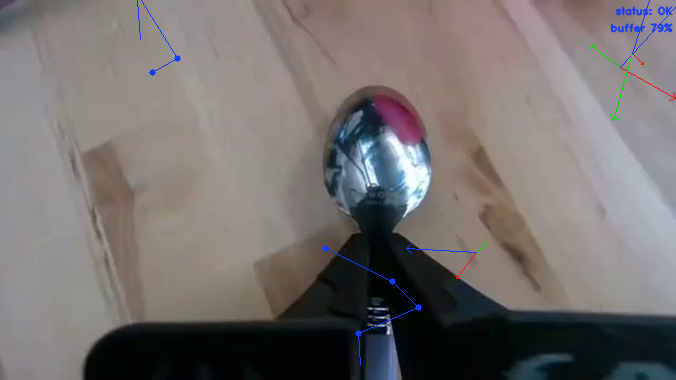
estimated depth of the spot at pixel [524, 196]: 11.1 cm.
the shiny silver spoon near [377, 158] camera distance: 10.2 cm.
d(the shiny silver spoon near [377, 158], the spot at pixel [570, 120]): 6.9 cm.
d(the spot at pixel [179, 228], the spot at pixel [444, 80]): 10.5 cm.
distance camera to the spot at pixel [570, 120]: 11.5 cm.
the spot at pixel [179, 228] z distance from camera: 11.6 cm.
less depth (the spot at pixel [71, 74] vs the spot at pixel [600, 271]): The spot at pixel [600, 271].
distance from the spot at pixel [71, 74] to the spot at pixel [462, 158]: 14.9 cm.
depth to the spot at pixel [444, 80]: 12.1 cm.
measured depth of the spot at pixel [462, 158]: 11.5 cm.
